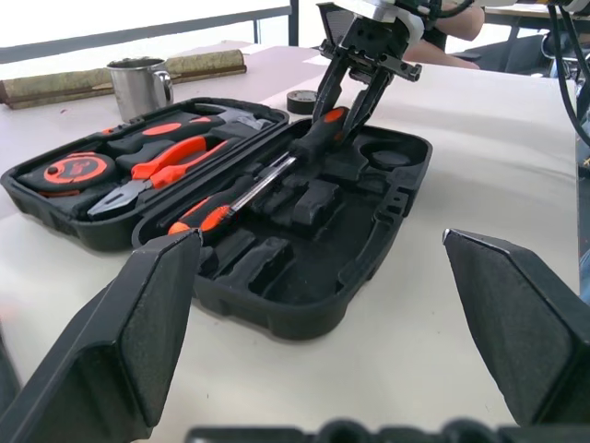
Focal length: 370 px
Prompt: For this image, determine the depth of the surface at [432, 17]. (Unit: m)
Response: I'd estimate 0.287 m.

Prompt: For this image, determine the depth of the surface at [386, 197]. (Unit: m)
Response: I'd estimate 0.253 m.

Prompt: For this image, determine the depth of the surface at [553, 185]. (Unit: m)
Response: I'd estimate 0.326 m.

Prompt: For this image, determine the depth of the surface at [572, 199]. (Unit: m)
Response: I'd estimate 0.304 m.

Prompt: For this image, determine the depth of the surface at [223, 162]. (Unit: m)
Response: I'd estimate 0.296 m.

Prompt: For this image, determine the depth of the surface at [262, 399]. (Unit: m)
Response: I'd estimate 0.161 m.

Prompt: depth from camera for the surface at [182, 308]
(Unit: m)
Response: It's about 0.088 m away.

